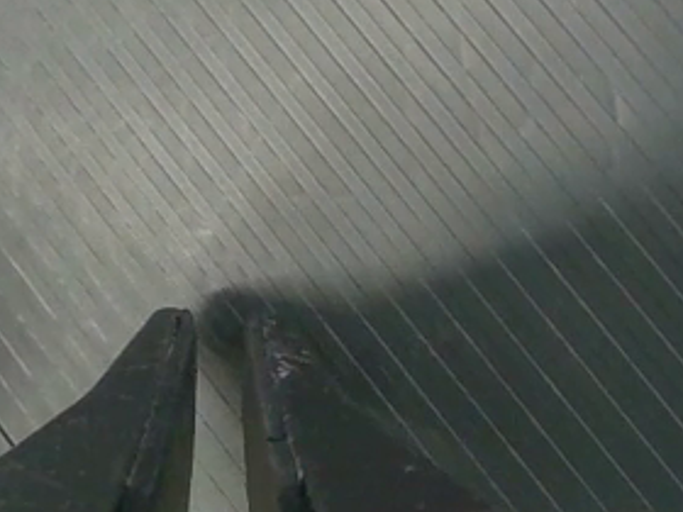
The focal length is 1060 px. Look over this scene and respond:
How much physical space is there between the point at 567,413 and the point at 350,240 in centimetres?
3.5

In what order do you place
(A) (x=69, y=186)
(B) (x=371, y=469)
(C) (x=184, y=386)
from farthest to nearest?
(A) (x=69, y=186) > (C) (x=184, y=386) > (B) (x=371, y=469)

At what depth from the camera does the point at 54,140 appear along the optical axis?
14.8 centimetres

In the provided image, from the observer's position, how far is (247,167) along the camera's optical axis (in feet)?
0.459

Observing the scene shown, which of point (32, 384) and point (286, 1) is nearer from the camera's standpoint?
point (286, 1)

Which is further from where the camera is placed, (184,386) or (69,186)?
(69,186)

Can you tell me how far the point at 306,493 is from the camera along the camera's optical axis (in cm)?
8.6

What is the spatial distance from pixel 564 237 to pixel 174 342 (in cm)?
4.9

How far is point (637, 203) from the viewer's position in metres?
0.128

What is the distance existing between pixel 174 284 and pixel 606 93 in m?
0.061

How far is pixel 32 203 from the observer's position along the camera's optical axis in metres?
0.151

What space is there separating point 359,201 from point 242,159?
0.017m

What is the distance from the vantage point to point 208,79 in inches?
5.53

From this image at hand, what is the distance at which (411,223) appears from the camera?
0.443 feet

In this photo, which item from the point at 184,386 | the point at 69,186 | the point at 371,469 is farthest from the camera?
the point at 69,186

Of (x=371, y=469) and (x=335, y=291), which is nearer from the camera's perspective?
(x=371, y=469)

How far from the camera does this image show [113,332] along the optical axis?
14.9 centimetres

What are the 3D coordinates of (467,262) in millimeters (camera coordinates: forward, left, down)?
(135, -15, 1)

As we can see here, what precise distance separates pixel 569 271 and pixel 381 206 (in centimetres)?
2.4

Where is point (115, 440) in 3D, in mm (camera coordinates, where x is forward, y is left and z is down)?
(96, 21, 17)

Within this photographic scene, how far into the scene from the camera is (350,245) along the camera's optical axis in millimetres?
138

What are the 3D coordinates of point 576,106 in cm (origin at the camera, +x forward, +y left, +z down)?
(12.7, -2.7, -1.8)

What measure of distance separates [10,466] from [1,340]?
2.77 inches
